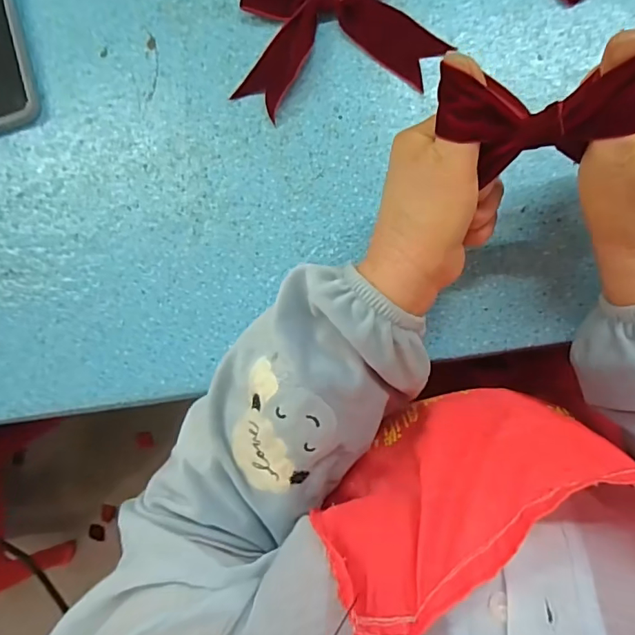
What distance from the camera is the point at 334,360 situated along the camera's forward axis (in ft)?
0.85

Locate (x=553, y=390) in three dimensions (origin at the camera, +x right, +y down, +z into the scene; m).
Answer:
(0.193, 0.058, 0.377)

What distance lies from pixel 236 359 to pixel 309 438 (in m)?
0.07

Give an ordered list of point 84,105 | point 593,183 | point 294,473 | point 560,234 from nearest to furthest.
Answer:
point 593,183
point 294,473
point 560,234
point 84,105

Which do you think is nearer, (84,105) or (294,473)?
(294,473)

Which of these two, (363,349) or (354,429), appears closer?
(363,349)

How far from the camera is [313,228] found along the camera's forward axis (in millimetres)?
345

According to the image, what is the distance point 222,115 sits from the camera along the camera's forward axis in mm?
354

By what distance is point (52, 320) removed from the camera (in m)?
0.38

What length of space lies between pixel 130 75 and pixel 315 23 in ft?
0.48

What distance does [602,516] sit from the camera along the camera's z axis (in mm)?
227

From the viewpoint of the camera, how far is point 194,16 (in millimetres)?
356

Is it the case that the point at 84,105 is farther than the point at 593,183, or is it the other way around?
the point at 84,105

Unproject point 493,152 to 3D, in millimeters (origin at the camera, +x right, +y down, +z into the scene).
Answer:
(90, -85, 232)

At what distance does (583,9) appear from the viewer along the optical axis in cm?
30.3

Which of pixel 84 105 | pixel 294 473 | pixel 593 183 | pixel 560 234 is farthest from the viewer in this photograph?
pixel 84 105

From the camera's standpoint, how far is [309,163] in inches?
13.52

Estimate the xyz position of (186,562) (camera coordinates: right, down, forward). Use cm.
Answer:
(-6.4, 12.2, 25.8)

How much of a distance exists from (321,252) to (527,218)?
0.15 metres

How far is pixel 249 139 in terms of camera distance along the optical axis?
0.35 metres

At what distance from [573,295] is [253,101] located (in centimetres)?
26.6

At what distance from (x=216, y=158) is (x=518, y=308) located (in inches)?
9.54

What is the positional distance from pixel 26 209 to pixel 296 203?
0.694ft
